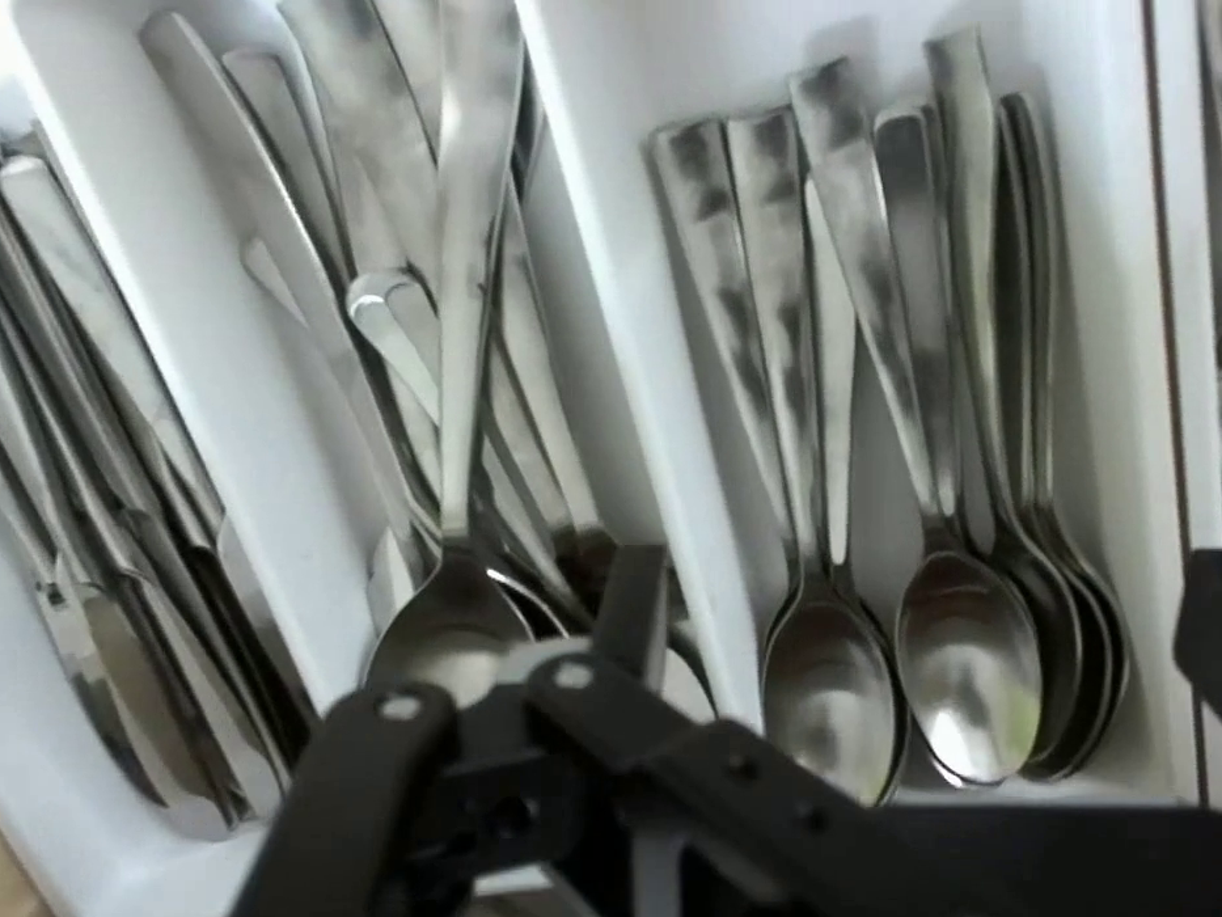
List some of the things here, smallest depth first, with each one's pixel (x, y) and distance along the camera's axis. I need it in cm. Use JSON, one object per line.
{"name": "silver metal spoon", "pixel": [988, 261], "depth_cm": 24.1}
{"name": "silver metal spoon", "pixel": [965, 646], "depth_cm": 26.5}
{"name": "silver metal spoon", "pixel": [831, 701], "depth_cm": 27.3}
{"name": "silver metal spoon", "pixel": [460, 621], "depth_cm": 28.5}

